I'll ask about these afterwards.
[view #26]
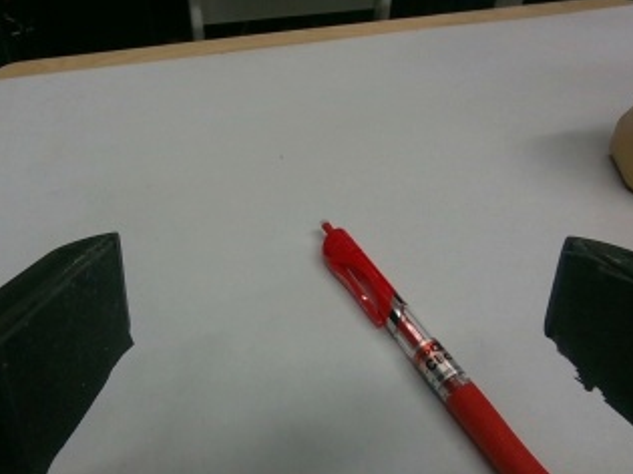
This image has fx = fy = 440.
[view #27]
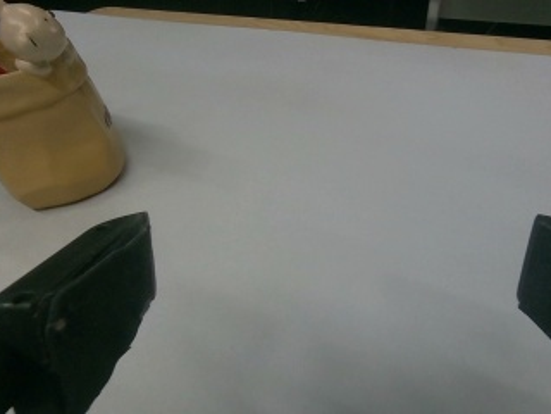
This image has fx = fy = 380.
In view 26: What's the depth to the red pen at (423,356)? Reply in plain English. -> The camera is 6.2 inches from the red pen at (423,356).
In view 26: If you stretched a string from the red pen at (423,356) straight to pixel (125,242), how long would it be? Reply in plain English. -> Close to 5.7 inches.
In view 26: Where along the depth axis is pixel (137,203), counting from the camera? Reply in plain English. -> The depth is 8.9 inches.
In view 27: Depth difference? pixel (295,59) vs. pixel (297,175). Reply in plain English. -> About 5.1 inches.
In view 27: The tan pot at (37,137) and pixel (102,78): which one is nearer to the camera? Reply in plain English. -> The nearer one is the tan pot at (37,137).
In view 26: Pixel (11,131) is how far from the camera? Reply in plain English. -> Pixel (11,131) sits about 10.9 inches away.
